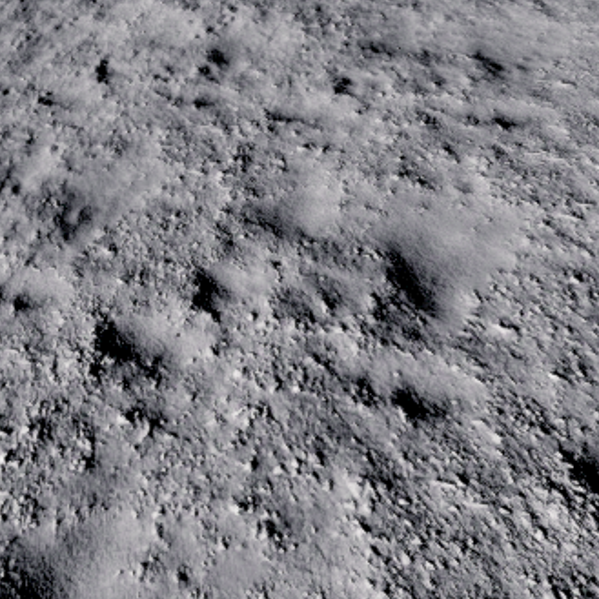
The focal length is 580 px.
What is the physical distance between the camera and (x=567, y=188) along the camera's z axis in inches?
244

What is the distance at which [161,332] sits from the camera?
541 centimetres

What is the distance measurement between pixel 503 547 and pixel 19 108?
30.4 feet

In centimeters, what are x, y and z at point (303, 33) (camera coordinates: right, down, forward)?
(0, -423, 968)

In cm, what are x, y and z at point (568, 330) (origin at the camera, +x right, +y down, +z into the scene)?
(214, 27, 494)

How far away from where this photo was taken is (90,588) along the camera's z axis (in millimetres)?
3766

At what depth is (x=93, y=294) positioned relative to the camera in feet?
19.3

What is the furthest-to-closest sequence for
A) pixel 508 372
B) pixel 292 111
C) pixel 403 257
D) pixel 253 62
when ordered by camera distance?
pixel 253 62 > pixel 292 111 > pixel 403 257 > pixel 508 372

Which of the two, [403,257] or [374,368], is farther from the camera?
[403,257]

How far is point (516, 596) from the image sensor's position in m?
3.56

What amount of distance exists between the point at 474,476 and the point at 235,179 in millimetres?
4415

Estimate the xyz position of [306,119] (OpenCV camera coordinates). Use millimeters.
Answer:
(52, -2321, 7795)

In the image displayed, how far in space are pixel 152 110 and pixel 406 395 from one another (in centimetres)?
607

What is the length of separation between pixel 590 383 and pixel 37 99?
8963mm

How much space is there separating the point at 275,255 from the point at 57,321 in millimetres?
2314

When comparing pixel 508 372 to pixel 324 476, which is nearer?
pixel 324 476

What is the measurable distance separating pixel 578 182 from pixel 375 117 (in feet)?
8.36

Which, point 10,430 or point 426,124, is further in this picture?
point 426,124

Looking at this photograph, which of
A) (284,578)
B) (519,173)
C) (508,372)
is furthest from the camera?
(519,173)

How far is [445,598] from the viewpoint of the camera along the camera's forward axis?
358 centimetres

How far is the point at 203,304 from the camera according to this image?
5605 mm

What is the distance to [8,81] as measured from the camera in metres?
10.1

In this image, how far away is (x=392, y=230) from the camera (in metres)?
6.05
